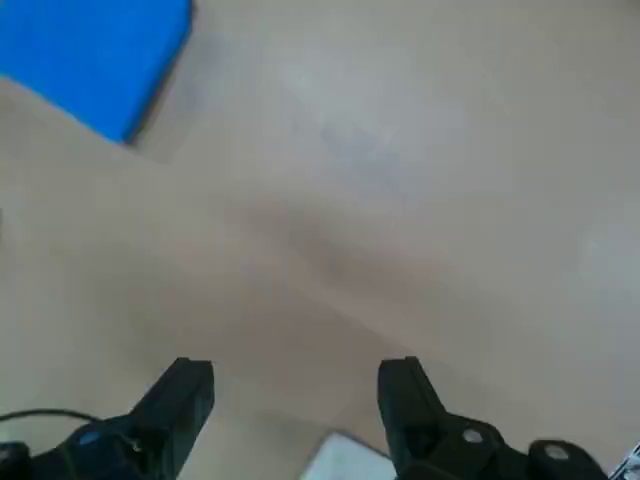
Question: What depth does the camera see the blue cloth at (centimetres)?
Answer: 41.5

